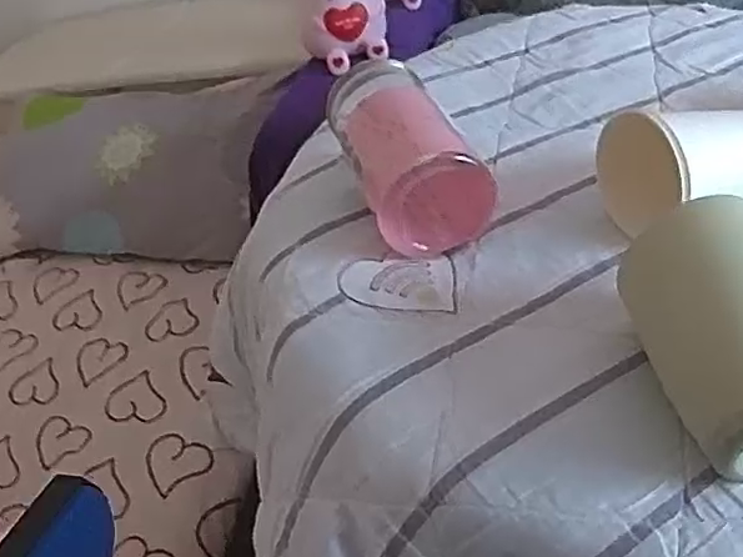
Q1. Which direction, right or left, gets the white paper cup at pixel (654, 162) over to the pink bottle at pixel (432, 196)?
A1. Left.

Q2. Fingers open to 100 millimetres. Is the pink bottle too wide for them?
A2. No.

